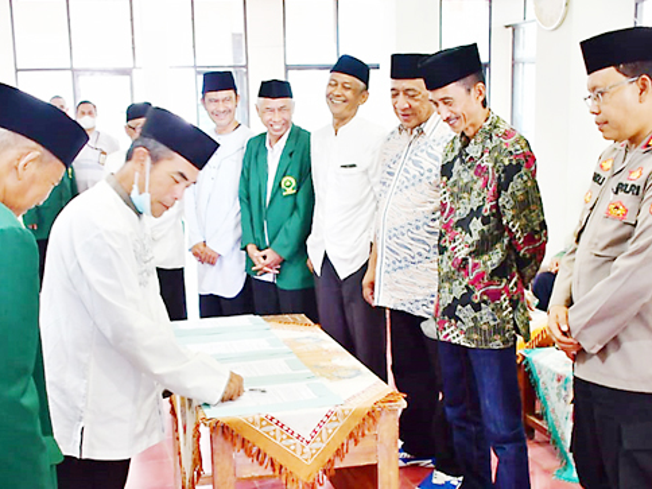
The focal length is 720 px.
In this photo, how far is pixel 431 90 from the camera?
2.42 meters

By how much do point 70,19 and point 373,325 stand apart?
1043 cm

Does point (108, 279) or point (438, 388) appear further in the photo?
point (438, 388)

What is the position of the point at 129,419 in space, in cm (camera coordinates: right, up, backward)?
(-50, -45, -180)

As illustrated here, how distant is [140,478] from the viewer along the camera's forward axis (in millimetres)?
3004

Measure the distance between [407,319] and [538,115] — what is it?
3.47 m

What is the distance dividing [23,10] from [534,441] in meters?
11.0

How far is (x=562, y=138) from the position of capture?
5591 millimetres

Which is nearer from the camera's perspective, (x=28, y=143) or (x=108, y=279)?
(x=28, y=143)

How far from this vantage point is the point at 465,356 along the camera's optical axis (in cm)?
254

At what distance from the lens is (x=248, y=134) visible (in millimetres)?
3880

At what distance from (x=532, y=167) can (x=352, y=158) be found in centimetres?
105

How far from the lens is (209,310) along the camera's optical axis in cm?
385

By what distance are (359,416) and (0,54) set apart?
10.5m

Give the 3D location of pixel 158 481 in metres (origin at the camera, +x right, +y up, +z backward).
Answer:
(-0.70, -1.00, -2.98)

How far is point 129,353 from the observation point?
1753 mm

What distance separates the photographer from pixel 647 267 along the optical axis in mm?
1861

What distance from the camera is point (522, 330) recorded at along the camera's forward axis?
7.80 ft

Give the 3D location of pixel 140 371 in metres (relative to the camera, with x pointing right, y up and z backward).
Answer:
(-0.47, -0.32, -1.81)

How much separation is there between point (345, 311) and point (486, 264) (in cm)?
104

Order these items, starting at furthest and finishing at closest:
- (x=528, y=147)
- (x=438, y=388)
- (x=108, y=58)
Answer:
(x=108, y=58) → (x=438, y=388) → (x=528, y=147)

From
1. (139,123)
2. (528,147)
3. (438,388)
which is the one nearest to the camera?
(528,147)
